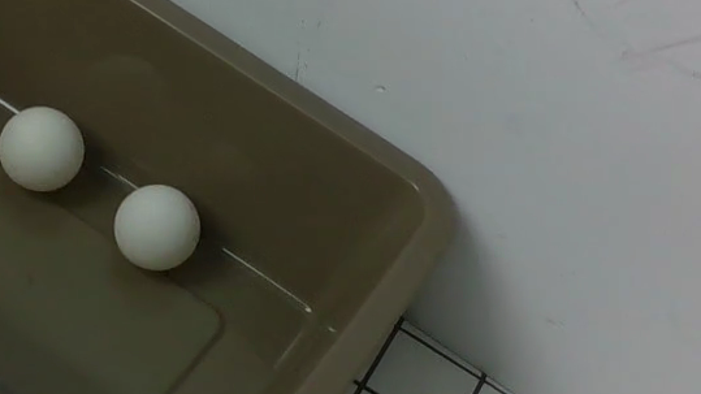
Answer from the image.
How far is point (468, 95) away from point (630, 323), in centimeters?

Roughly 12.3 cm.

How much is the distance from point (306, 26) to point (69, 178), in centimeters?

Roughly 13.8 cm.

Any idea how far point (624, 233) is from point (407, 34), in centimeters?

Roughly 12.1 cm.

What is the distance between the camera and point (69, 178), in centimeters?

Roughly 55.9 cm.

How far away from the viewer does point (306, 26) sit, in centimeters?

Roughly 52.1 cm.

Point (284, 117) — depth, in centimeters?

Roughly 52.7 cm.

